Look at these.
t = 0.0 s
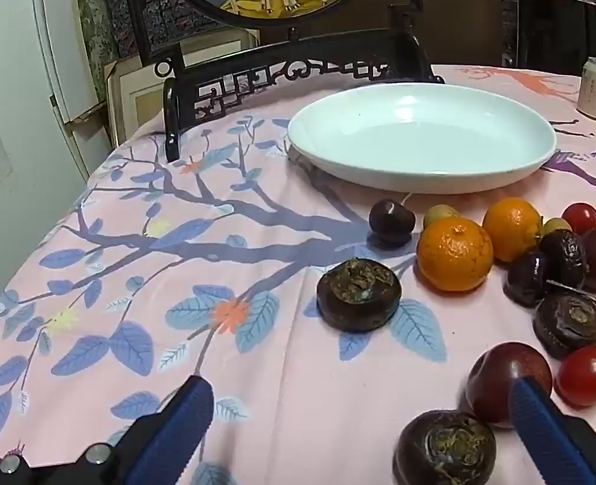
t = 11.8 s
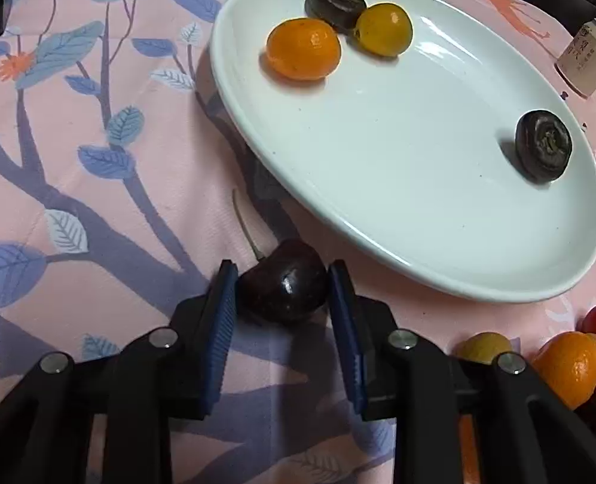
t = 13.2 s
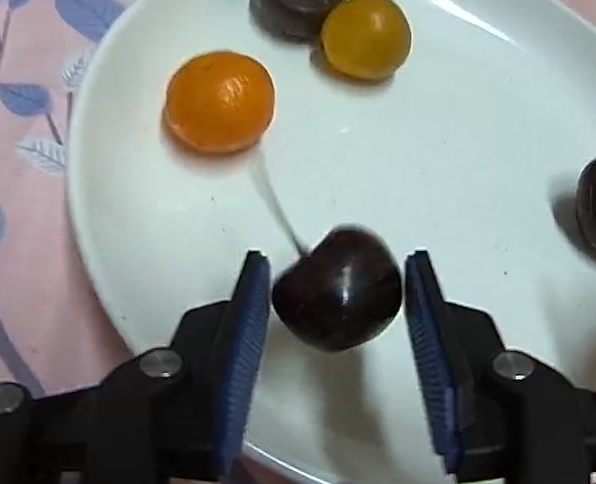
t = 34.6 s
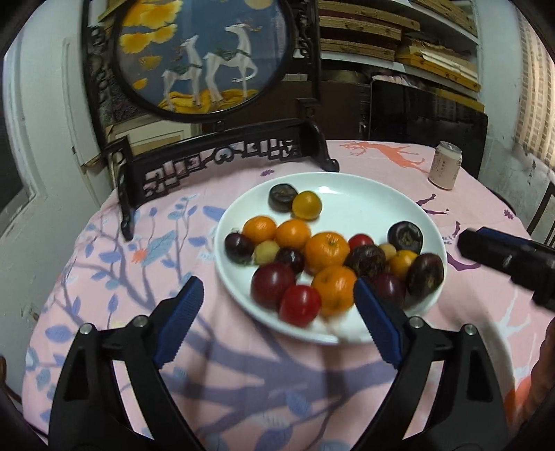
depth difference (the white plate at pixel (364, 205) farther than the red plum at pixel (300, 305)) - 15.0 cm
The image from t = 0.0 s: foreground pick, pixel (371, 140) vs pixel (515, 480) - pixel (515, 480)
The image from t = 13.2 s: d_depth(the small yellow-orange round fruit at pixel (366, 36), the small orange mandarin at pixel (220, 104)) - 3.2 cm
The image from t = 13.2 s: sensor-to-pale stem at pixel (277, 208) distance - 18.2 cm
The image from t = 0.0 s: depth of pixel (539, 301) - 16.8 cm
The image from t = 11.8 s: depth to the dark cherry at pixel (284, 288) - 11.5 cm
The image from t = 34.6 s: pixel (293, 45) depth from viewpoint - 28.5 cm
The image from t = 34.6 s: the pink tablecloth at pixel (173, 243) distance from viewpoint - 25.1 cm
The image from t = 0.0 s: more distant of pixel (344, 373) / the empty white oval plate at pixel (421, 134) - the empty white oval plate at pixel (421, 134)
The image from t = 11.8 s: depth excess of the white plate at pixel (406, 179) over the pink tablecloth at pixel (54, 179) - 4.3 cm
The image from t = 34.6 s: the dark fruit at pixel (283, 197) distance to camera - 27.7 cm
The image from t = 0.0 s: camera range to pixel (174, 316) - 21.9 cm
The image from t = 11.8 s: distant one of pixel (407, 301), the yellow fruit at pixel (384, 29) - the yellow fruit at pixel (384, 29)
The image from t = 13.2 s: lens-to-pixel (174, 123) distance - 16.7 cm
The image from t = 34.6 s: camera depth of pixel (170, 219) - 28.8 cm
